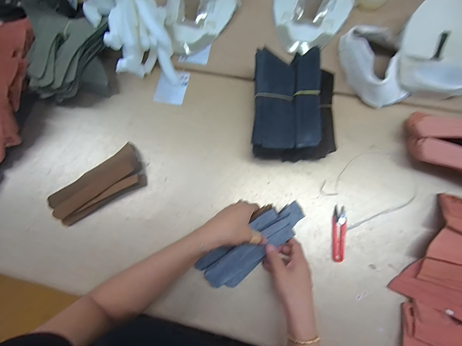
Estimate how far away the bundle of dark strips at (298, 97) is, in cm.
47.7
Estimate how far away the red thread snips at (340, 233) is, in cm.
44.6
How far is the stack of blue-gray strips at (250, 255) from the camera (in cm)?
42.8
